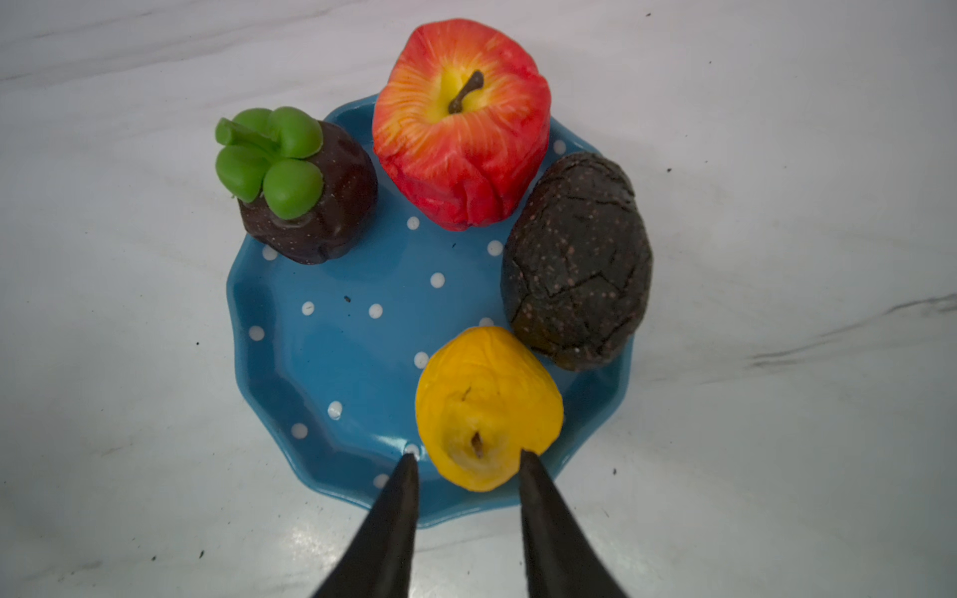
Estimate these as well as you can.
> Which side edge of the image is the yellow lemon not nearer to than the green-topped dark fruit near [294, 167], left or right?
left
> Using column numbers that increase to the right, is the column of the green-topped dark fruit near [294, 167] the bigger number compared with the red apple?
no
